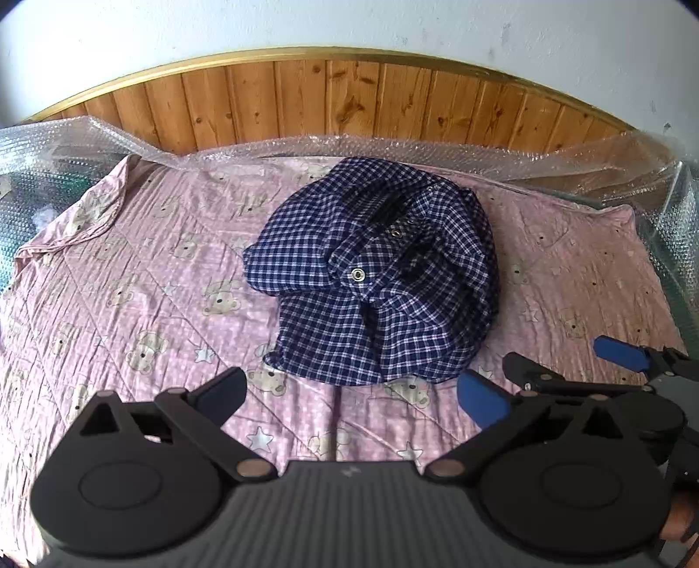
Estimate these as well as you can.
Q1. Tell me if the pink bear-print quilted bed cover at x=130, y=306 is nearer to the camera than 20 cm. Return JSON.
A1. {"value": false}

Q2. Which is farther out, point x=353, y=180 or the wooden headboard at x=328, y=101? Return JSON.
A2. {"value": "wooden headboard at x=328, y=101"}

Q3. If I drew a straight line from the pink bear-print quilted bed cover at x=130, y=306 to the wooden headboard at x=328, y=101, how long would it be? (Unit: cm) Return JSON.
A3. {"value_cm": 48.6}

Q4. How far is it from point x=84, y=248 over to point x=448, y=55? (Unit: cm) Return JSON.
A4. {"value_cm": 76.1}

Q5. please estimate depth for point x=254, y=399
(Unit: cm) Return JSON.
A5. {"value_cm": 34.8}

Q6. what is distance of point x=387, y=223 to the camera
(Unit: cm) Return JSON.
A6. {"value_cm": 38.9}

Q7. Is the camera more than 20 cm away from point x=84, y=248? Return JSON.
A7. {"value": true}

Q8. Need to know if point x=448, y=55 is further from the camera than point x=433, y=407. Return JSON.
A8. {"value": true}

